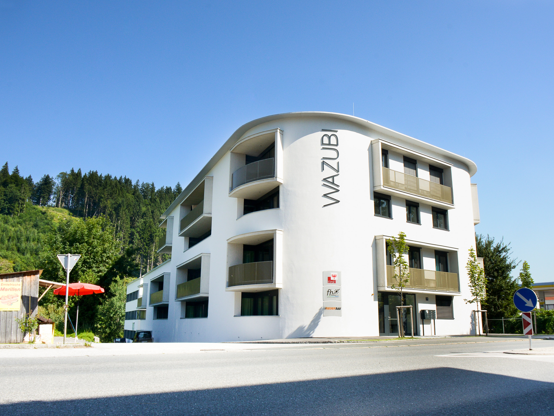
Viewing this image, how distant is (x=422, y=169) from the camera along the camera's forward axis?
93.8 ft

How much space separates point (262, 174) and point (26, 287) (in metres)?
13.2

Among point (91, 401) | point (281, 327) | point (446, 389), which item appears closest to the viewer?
point (91, 401)

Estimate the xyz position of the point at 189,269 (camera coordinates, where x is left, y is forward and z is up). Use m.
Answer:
(7.51, 37.51, -5.33)

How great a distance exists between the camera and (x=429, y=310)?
84.6 ft

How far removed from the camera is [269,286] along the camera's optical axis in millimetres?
22664

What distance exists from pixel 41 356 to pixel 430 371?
317 inches

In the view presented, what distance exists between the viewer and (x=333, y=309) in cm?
2190

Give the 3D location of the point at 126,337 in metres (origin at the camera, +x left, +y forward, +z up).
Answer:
(22.39, 64.94, -19.29)

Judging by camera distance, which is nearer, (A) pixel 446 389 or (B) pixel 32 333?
(A) pixel 446 389

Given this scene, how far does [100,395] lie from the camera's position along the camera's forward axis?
4.88 m

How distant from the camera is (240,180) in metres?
25.7

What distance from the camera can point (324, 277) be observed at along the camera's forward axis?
22.2m

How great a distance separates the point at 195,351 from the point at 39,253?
115 feet

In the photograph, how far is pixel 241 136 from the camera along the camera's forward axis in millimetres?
27063

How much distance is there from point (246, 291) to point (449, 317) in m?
13.0

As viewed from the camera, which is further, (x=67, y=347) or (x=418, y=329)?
(x=418, y=329)

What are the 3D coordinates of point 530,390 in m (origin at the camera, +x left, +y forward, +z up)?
(-3.37, 5.71, -2.42)

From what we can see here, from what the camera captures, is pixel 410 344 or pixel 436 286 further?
pixel 436 286

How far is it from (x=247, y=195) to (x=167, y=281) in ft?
53.0

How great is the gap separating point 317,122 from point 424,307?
42.3 feet

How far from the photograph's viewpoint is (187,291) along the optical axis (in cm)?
3153

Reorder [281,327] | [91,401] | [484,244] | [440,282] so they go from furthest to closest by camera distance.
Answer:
[484,244]
[440,282]
[281,327]
[91,401]
